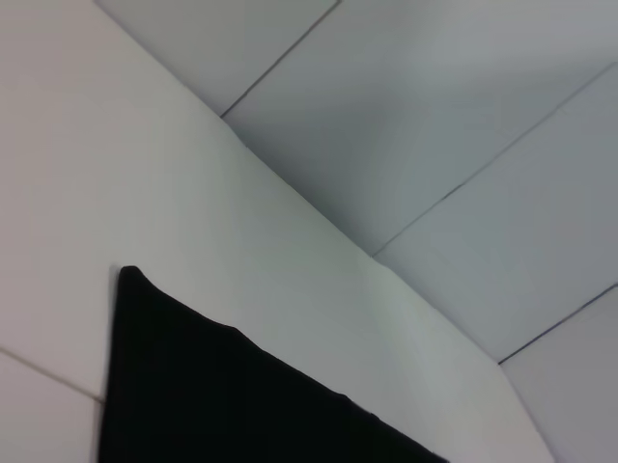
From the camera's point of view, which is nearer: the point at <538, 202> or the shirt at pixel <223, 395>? the shirt at pixel <223, 395>
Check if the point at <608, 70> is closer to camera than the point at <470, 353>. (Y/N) Y
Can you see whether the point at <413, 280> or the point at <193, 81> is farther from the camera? the point at <413, 280>
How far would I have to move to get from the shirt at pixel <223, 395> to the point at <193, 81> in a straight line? 0.540 m
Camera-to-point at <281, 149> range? 0.878 m
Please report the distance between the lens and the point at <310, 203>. 0.924 m
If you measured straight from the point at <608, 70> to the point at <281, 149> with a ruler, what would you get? 0.478 m
